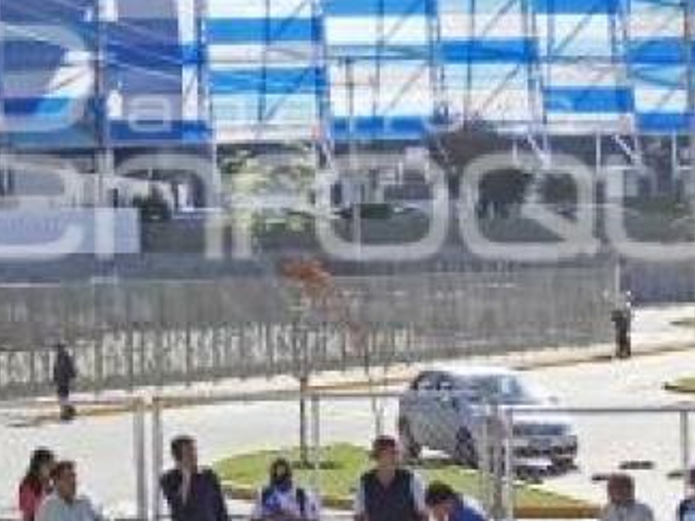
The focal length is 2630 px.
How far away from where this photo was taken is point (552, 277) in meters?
62.4

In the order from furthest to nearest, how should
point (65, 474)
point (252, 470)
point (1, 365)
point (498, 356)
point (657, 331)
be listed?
point (657, 331) > point (498, 356) > point (1, 365) > point (252, 470) > point (65, 474)

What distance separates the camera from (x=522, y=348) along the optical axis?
59832 mm

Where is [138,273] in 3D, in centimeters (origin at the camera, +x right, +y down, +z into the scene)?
(-542, 34, 6807)

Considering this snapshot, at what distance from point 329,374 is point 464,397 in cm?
2465

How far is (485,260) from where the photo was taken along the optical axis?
253 ft

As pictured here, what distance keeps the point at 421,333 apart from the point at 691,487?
40.0m

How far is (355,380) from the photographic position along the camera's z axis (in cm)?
5152

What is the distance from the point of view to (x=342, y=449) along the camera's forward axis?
3424cm

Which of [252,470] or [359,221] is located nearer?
[252,470]

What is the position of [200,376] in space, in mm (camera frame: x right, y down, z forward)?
(-2872, 2265, 51392)

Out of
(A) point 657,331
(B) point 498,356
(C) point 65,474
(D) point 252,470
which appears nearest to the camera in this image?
(C) point 65,474

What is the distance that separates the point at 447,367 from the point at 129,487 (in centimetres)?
777

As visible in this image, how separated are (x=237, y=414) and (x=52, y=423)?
319 cm

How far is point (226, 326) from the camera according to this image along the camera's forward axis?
171ft

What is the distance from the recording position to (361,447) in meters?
35.6

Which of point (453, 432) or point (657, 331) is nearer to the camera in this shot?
point (453, 432)

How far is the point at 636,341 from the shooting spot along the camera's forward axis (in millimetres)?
64064

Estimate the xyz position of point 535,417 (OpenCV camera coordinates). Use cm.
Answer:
(220, 184, 3127)

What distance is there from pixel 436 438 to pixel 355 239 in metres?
42.8

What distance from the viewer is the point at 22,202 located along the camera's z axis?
7457 cm

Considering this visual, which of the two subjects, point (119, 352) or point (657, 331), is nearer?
point (119, 352)

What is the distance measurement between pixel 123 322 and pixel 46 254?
1599 cm
